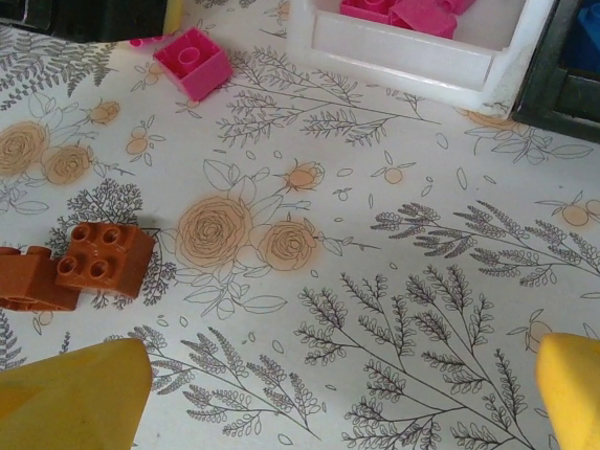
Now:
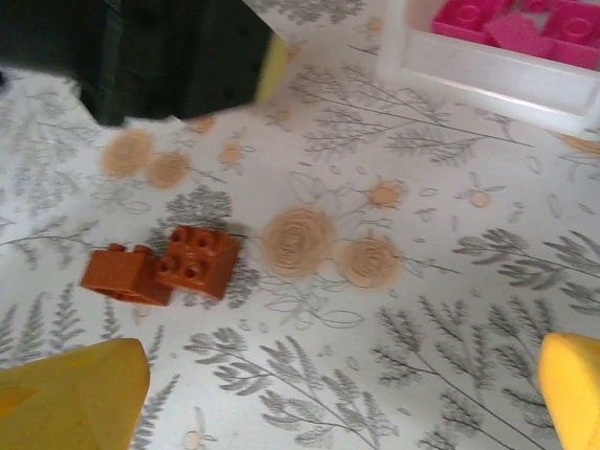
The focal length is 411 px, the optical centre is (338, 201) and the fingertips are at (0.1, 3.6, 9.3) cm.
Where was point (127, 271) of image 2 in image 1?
[21, 276]
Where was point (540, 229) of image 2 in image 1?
[450, 201]
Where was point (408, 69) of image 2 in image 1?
[318, 50]
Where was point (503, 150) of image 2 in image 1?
[413, 128]
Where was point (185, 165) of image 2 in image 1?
[87, 159]
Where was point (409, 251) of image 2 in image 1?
[329, 231]
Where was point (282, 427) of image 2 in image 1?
[208, 420]
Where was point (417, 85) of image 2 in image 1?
[328, 66]
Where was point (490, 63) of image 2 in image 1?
[397, 43]
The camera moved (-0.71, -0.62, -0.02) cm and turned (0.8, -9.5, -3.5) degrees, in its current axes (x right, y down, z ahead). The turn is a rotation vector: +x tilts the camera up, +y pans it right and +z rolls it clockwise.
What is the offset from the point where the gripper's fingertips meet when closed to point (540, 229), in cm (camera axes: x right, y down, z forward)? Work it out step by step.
Same point in image 1: (450, 201)
Lens distortion: small, but there's too little parallax to triangulate reliably
Estimated depth ~ 19.4 cm
Right of the camera ~ 9.7 cm
Down from the camera ~ 1.3 cm
From the fingertips = (right, down, depth) - fingertips = (9.7, 1.3, 19.4) - (0.1, 3.6, 9.3) = (9.6, -2.3, 10.1) cm
Would the fingertips close on that exact spot? no
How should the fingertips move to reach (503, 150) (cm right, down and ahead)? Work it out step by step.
Same point in image 1: (413, 128)
Lens distortion: small
Corrected for the turn = (413, 128) rotated by (-0.8, 9.5, 3.5) degrees = (490, 138)
Parallax in x = 490 - 503 = -13 px
Pixels from centre = 490 - 338 = 152 px
Depth = (focal length * move right - pixels from centre * move ahead) / parallax = (411 * (-0.71) - 152 * (-0.02)) / (-13) = (-291.81 - (-3.04)) / (-13) = -288.77 / (-13) = 22.2 cm
Right of the camera = (x - centre x) * depth / focal length = (503 - 338) * 22.2 / 411 = 8.9 cm
Down from the camera = (y - centre y) * depth / focal length = (150 - 201) * 22.2 / 411 = -2.8 cm
From the fingertips = (right, down, depth) - fingertips = (8.9, -2.8, 22.2) - (0.1, 3.6, 9.3) = (8.8, -6.4, 12.9) cm
Would the fingertips close on that exact spot? no
